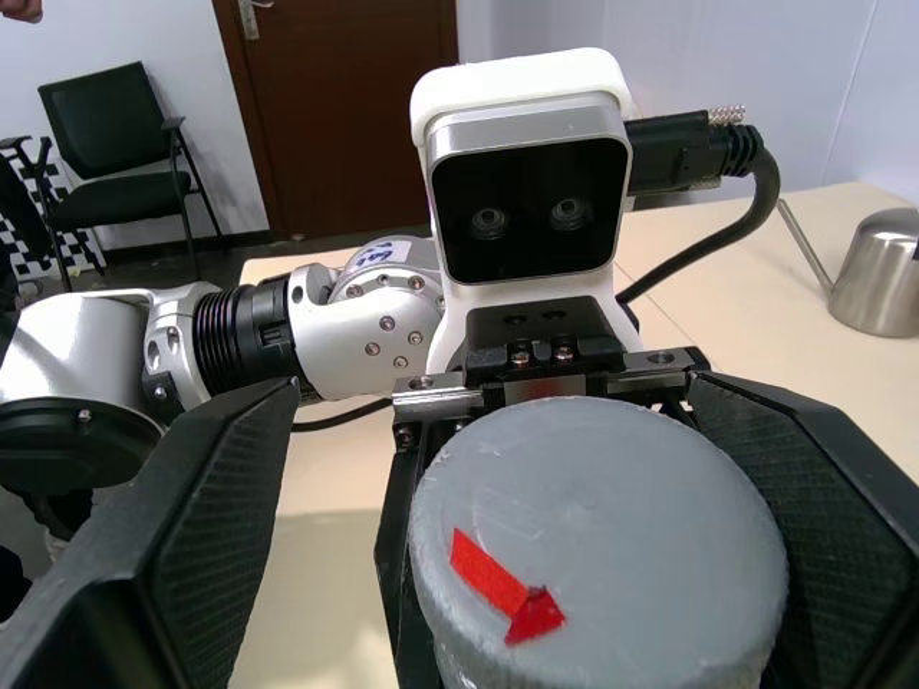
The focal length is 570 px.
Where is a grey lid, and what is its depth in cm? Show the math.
Position in the image: (605, 503)
Opposite edges: (409, 543), (781, 543)
Size in pixels = 781 - 409 = 372 px
Physical size ≈ 4.6 cm
Distance from the camera = focal length * physical size / size in pixels = 570 * 4.6 / 372 = 7.0 cm
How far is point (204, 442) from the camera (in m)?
0.07
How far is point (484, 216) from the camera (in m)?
0.13
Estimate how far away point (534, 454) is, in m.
0.08
